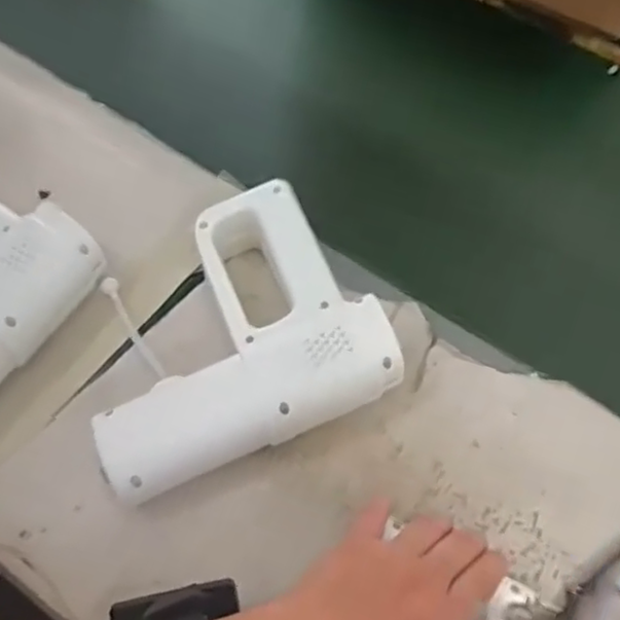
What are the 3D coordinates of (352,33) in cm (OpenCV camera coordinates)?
(4.6, -30.2, 80.5)

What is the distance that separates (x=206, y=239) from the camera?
1.742 feet

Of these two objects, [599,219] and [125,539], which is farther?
[599,219]

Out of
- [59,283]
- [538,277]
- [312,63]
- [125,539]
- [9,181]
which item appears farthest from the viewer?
[538,277]

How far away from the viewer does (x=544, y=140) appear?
2.814 ft

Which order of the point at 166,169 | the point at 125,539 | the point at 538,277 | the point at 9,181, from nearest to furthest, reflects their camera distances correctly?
the point at 125,539 → the point at 9,181 → the point at 166,169 → the point at 538,277

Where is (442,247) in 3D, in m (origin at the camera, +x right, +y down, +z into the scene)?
(0.165, -0.074, 0.887)

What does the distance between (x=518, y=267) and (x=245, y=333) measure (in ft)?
1.662

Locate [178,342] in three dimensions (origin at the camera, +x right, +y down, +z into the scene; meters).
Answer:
(-0.103, 0.028, 0.545)

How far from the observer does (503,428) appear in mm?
514

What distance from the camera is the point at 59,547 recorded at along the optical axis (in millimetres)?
456

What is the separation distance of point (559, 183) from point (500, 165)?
75mm

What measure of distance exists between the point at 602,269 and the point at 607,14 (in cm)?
29.8

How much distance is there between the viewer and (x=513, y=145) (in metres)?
0.862

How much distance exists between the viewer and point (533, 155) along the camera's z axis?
86.4cm

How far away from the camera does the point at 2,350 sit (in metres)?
0.490

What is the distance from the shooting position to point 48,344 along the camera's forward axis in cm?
52.7

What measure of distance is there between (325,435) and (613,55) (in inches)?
21.77

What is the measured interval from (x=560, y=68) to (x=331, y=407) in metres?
0.564

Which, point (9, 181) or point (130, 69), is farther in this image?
point (130, 69)

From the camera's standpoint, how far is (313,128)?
2.680 ft

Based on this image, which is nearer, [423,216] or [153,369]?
[153,369]

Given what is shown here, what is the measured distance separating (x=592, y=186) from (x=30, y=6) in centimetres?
69.0
